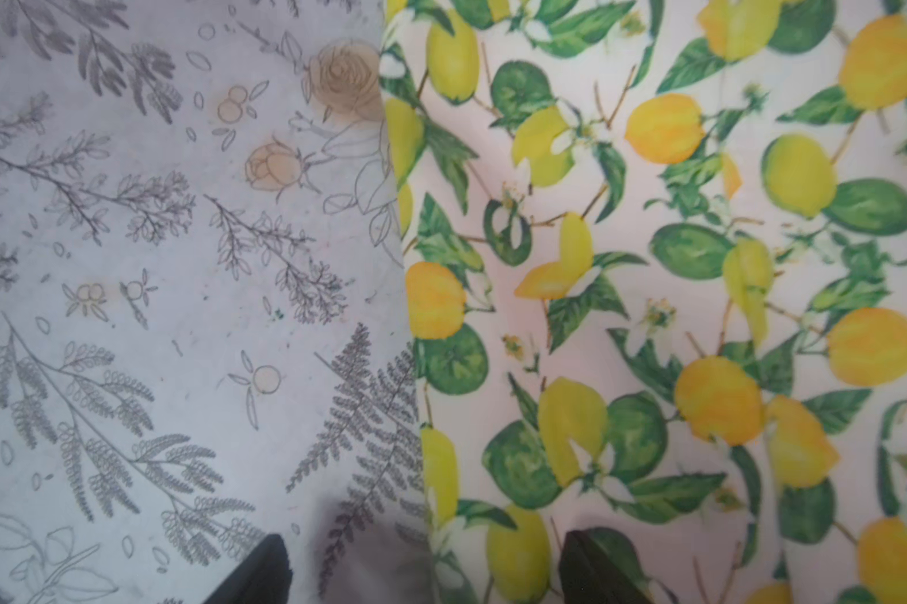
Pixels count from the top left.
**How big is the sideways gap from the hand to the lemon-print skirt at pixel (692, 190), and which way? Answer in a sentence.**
Taken left-right from the claw, the lemon-print skirt at pixel (692, 190) is located 3.1 inches right.

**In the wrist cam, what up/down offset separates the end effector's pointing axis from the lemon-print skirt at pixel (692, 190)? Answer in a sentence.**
In the end effector frame, the vertical misalignment between the approach axis and the lemon-print skirt at pixel (692, 190) is 2.9 inches up.

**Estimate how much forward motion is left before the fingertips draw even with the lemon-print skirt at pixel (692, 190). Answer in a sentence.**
Along where the gripper points, the separation between its tips and the lemon-print skirt at pixel (692, 190) is 2.4 inches.

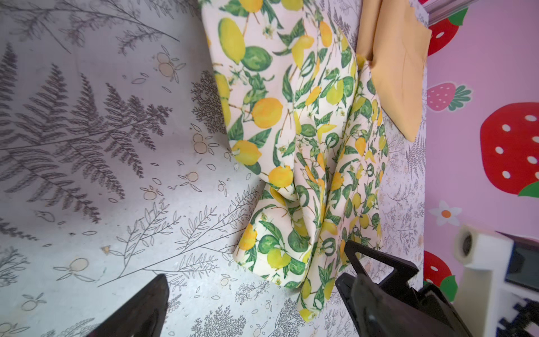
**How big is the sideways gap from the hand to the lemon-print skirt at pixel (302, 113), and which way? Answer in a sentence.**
Taken left-right from the claw, the lemon-print skirt at pixel (302, 113) is located 1.7 inches right.

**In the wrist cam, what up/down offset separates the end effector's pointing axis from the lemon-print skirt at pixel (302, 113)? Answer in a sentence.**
In the end effector frame, the vertical misalignment between the approach axis and the lemon-print skirt at pixel (302, 113) is 2.0 inches up.

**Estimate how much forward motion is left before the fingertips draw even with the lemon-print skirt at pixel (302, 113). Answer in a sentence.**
Along where the gripper points, the separation between its tips and the lemon-print skirt at pixel (302, 113) is 5.8 inches.

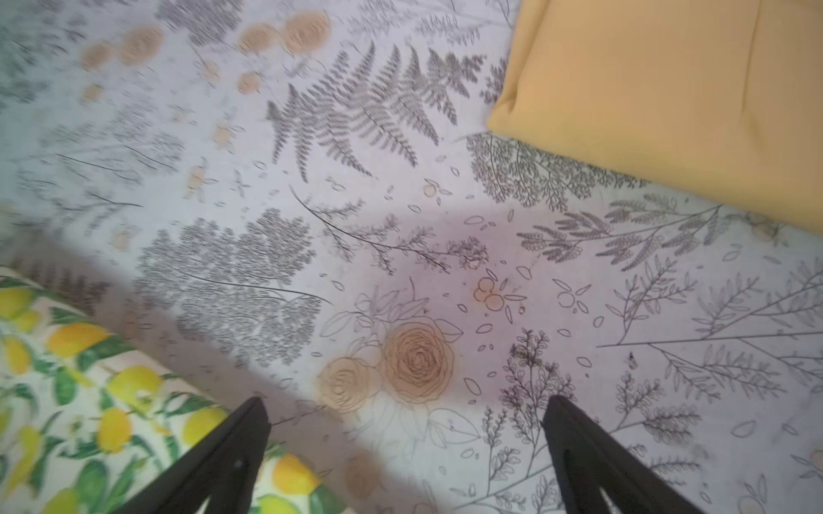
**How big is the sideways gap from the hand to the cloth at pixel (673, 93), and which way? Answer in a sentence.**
Taken left-right from the claw, the cloth at pixel (673, 93) is located 5.4 inches right.

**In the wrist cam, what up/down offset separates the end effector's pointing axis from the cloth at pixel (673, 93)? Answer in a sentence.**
In the end effector frame, the vertical misalignment between the approach axis and the cloth at pixel (673, 93) is 3.5 inches up.

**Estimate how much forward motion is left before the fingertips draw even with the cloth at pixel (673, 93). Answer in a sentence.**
Along where the gripper points, the separation between its tips and the cloth at pixel (673, 93) is 4.1 inches.

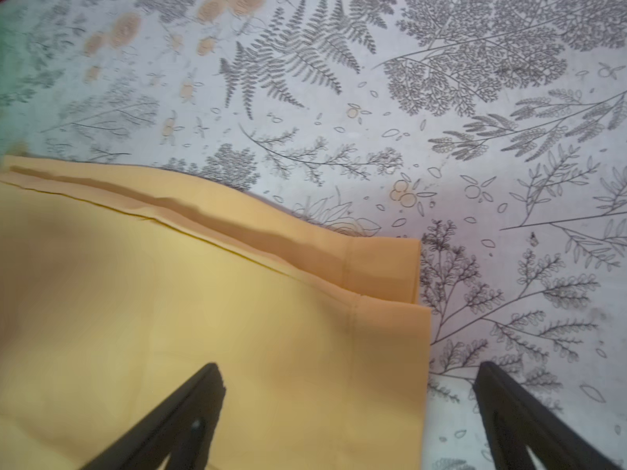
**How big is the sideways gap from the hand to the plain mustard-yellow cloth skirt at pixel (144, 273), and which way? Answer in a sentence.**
Taken left-right from the claw, the plain mustard-yellow cloth skirt at pixel (144, 273) is located 5.7 inches left.

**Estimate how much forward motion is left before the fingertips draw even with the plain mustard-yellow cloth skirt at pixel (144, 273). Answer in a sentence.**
Along where the gripper points, the separation between its tips and the plain mustard-yellow cloth skirt at pixel (144, 273) is 3.4 inches.

